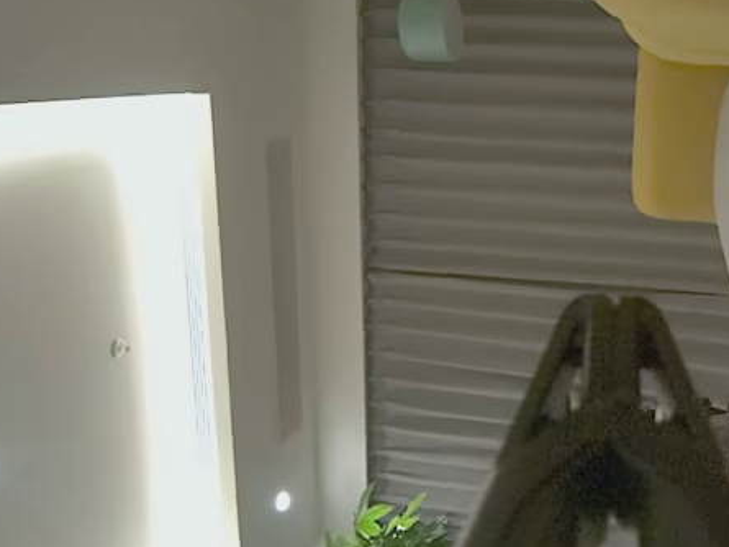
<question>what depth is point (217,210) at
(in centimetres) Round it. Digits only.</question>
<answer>346</answer>
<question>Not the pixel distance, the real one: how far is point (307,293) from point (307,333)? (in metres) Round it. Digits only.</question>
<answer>0.20</answer>
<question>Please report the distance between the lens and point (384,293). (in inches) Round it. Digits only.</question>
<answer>169</answer>
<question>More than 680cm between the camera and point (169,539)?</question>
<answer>no</answer>
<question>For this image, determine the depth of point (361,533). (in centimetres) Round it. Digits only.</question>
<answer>388</answer>
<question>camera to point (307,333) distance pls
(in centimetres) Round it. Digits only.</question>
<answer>435</answer>
